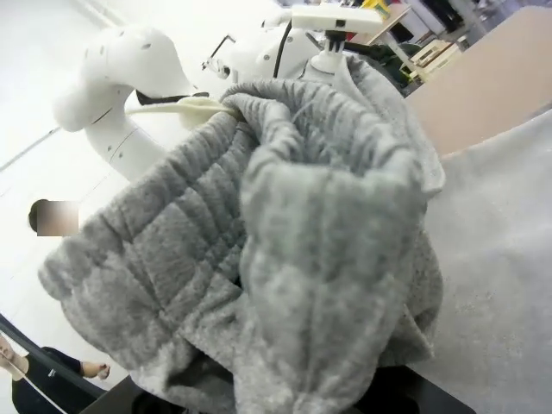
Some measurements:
Point column 444, row 34 lies at roughly 3158 mm from the camera.
The vector from point column 210, row 35 to point column 498, row 231 has a length of 4052 mm.
Of point column 498, row 231 and point column 492, row 81, nearest the camera position is point column 498, row 231.
The camera sees point column 517, row 156 at a depth of 259 mm.
In camera coordinates, point column 221, row 21 has a depth of 3362 mm.
Point column 443, row 352 is at a depth of 205 mm.
